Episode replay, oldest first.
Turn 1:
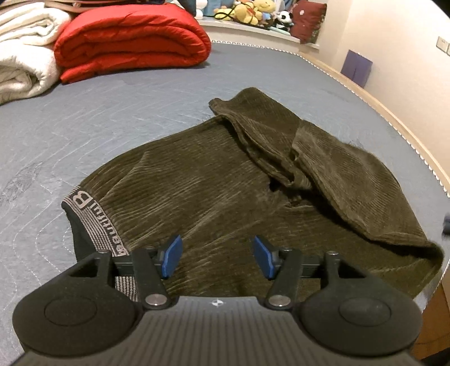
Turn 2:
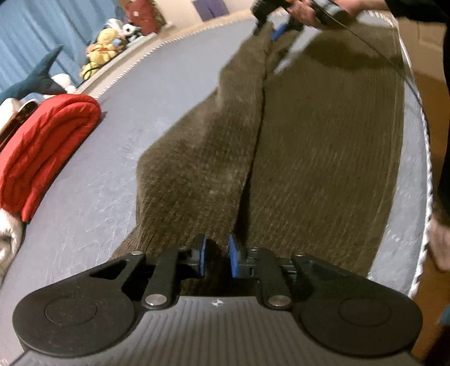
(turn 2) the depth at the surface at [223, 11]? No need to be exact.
About 42 inches.
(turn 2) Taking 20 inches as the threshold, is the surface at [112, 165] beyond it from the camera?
no
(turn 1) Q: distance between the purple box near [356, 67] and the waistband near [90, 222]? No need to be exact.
Just about 61 inches.
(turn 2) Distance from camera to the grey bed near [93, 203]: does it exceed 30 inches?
no
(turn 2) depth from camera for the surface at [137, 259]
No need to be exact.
It's roughly 3 inches from the lens.
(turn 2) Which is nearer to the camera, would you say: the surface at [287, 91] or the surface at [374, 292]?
That would be the surface at [374, 292].
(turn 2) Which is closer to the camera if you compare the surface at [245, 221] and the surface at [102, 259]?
It's the surface at [245, 221].
